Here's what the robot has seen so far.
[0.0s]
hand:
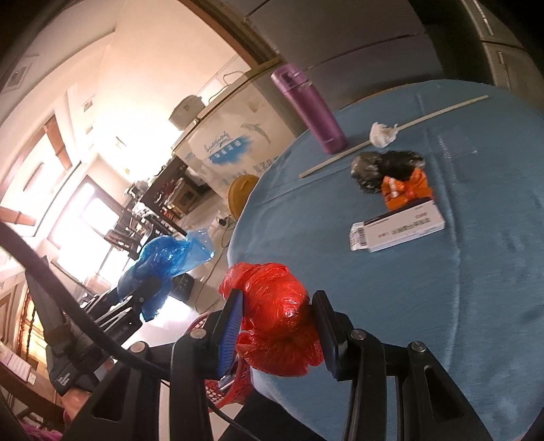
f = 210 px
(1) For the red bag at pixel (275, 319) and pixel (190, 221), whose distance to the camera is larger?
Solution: pixel (190, 221)
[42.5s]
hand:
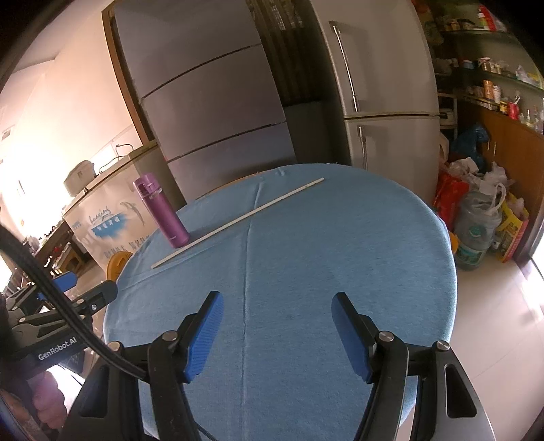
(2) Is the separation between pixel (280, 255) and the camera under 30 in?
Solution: Yes
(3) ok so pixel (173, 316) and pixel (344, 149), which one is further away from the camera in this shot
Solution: pixel (344, 149)
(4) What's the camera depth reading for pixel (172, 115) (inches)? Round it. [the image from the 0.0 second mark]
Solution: 49
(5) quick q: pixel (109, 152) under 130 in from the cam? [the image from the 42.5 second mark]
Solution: Yes
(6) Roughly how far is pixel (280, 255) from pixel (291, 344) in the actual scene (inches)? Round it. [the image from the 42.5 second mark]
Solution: 8
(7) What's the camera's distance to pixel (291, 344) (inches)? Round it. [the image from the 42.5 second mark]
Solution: 11
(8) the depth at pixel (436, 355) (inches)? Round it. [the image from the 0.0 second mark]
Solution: 5
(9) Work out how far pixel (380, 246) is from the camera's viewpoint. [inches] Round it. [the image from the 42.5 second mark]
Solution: 14
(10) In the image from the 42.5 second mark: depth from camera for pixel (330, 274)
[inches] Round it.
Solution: 14
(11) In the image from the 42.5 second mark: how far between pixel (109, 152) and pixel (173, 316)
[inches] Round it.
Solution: 77
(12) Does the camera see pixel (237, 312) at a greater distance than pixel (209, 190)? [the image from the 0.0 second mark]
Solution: No
